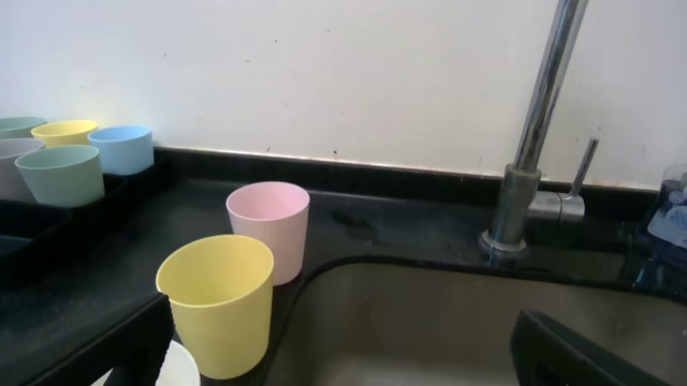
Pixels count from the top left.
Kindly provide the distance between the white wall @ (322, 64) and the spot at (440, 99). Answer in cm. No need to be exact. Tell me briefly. approx 16 cm
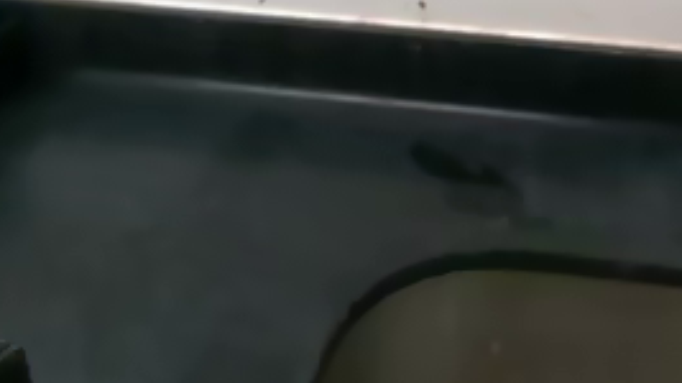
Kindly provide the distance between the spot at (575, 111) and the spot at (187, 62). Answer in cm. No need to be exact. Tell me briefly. approx 24 cm
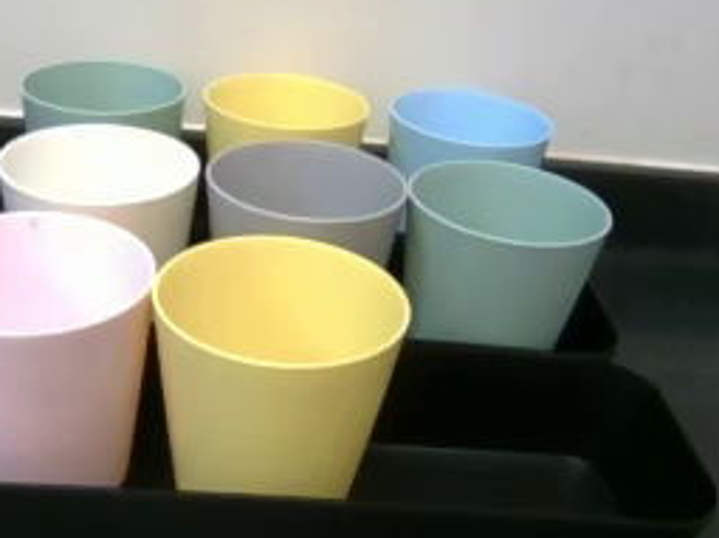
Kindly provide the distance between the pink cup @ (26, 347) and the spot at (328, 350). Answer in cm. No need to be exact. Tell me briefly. approx 10 cm
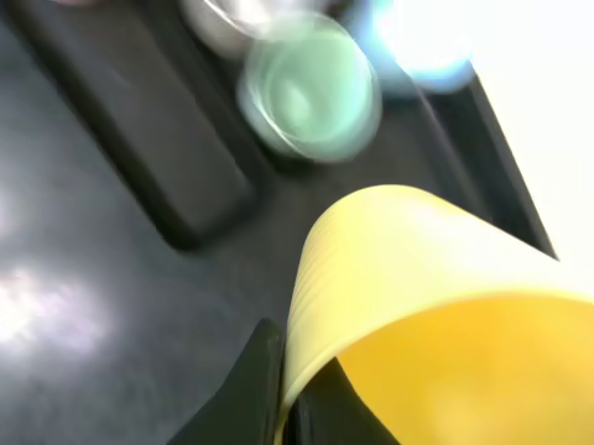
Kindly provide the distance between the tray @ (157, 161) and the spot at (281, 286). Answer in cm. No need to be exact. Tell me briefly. approx 14 cm
